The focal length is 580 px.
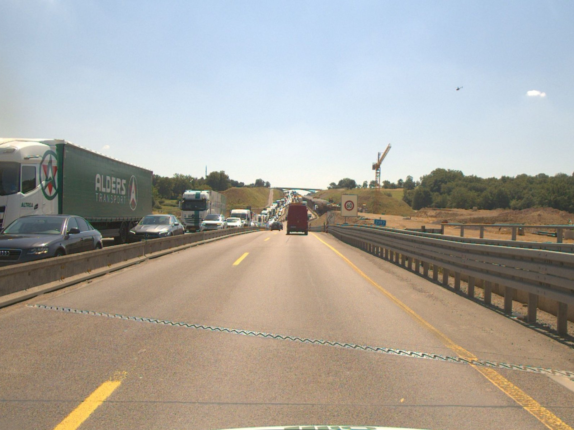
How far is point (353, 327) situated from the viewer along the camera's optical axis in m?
7.98

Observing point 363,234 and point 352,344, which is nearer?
point 352,344

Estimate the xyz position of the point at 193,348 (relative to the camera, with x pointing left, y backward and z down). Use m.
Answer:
(1.08, -6.72, 1.47)

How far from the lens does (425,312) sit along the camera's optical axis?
31.1 ft

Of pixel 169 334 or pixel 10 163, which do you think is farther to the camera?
pixel 10 163

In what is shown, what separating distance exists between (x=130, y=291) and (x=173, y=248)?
11.1 metres

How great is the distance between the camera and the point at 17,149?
60.3ft

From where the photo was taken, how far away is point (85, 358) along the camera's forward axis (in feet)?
20.2

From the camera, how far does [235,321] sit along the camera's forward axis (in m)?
8.42

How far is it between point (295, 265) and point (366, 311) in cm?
837

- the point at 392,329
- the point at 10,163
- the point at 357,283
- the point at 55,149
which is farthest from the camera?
the point at 55,149

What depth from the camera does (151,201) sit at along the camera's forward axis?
3432cm

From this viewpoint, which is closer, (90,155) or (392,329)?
(392,329)

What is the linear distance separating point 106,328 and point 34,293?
321 cm

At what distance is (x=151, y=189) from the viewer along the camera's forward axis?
3420cm

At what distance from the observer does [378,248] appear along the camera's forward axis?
24117mm

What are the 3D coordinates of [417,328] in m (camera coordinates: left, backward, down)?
(-1.83, -8.08, 1.51)

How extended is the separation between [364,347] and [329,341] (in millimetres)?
497

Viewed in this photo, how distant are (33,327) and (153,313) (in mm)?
1779

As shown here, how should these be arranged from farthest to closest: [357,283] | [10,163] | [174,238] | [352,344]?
[174,238], [10,163], [357,283], [352,344]

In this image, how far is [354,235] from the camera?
102 feet

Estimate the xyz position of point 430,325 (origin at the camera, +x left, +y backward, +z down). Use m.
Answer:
(-2.08, -8.35, 1.52)

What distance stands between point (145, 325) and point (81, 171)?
16.4m
